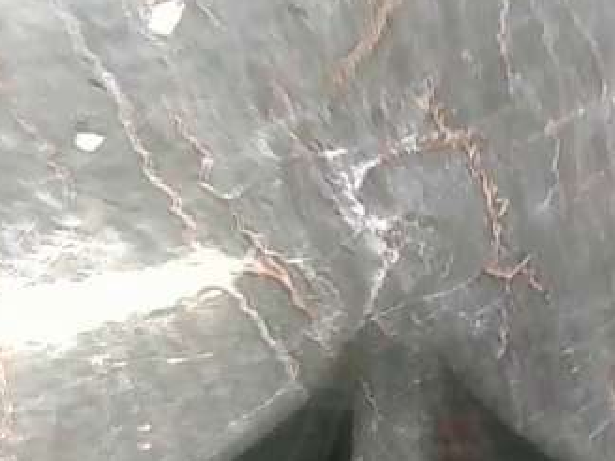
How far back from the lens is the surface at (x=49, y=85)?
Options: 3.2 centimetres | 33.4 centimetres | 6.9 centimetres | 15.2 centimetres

15.2 centimetres

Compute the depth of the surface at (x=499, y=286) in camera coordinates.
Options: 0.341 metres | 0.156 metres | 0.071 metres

0.156 metres

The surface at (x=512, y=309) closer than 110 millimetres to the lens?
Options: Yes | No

No

